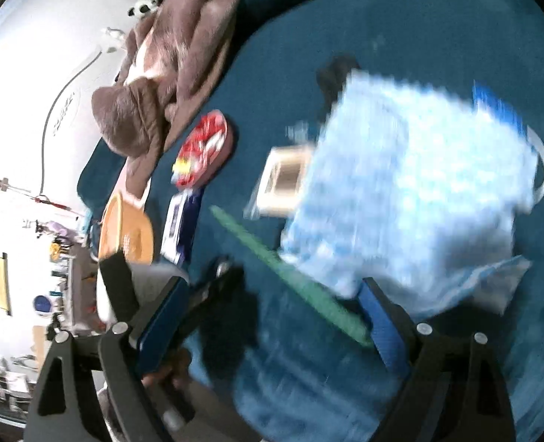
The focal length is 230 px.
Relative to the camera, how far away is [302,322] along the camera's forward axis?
20.2cm

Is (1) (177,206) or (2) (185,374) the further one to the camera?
(1) (177,206)

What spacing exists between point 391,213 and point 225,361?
0.267 meters

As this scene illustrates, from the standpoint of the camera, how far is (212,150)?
0.348 m

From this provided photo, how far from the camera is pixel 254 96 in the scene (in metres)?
0.349

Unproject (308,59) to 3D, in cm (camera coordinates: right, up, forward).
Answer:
(5.7, 24.7, 28.4)

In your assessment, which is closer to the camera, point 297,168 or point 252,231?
point 297,168

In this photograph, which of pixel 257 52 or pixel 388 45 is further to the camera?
pixel 257 52

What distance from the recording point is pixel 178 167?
0.393 metres

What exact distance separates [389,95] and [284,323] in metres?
0.224

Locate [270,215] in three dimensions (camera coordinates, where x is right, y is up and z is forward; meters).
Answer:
(-0.002, 0.006, 0.261)

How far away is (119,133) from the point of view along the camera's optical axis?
480mm

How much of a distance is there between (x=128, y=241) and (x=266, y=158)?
0.323m

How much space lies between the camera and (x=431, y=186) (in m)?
0.122

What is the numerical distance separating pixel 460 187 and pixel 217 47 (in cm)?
54.8

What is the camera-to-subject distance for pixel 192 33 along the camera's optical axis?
1.278ft

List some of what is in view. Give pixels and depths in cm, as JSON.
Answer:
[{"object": "checked cloth", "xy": [414, 193], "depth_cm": 13.1}]

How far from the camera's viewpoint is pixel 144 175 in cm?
59.3
